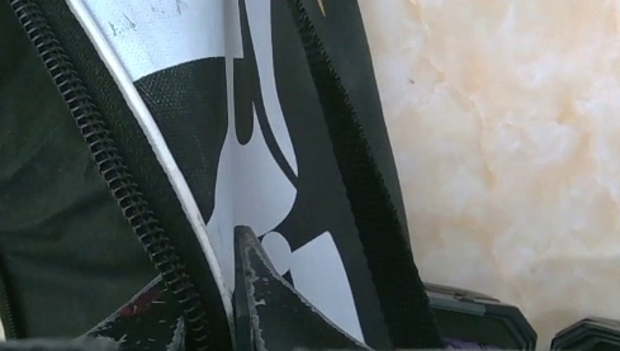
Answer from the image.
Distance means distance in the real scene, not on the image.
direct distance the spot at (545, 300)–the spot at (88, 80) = 29.6 centimeters.
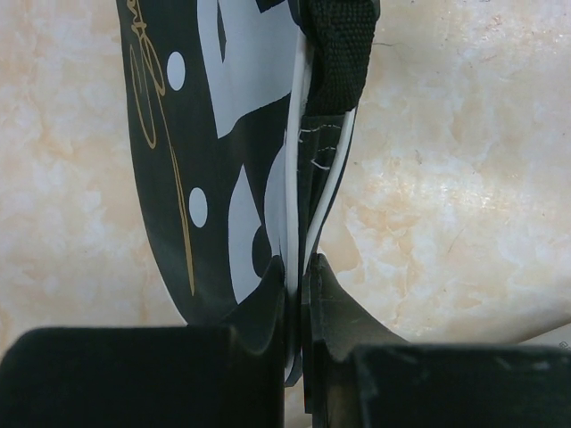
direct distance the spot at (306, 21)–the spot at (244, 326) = 7.2 centimeters.
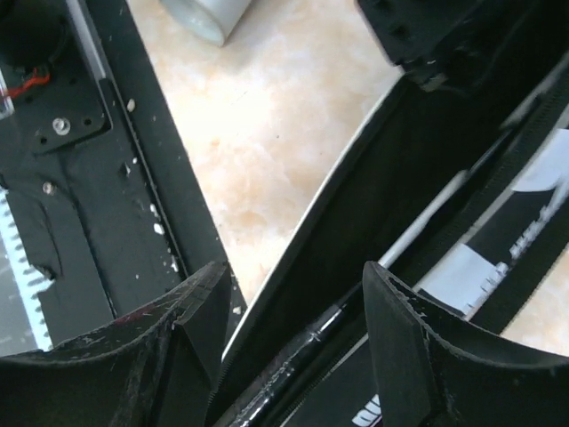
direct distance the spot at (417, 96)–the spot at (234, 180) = 16.9 centimeters.
